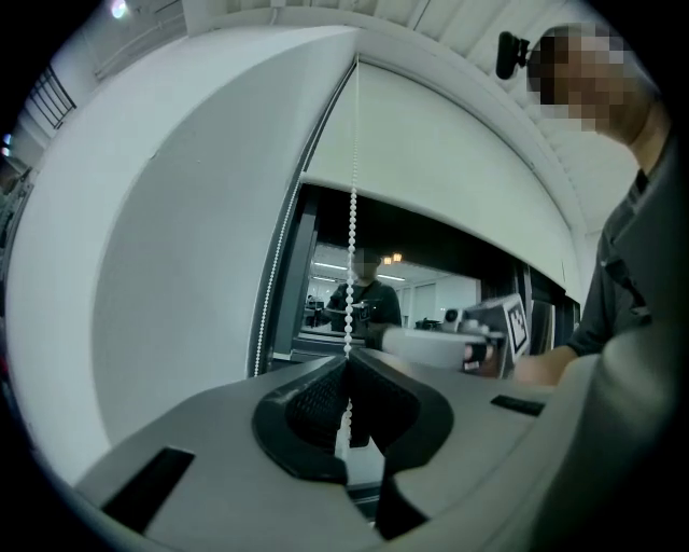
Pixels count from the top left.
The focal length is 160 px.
Operator: What's the range from the camera to the spot at pixel (333,151), in inches?
Robot: 12.1 inches
Operator: Give me the depth of the spot at pixel (388,148). Give it in inches.
Robot: 13.4 inches
Operator: what depth is the spot at pixel (406,348) at
Give it in inches.
Robot: 4.8 inches
Operator: Checking: how far is the spot at pixel (296,299) from my camera right now, in inches?
Robot: 11.6 inches
Operator: I need to know if the spot at pixel (308,271) is closer than 6.7 inches to the camera.
Robot: No
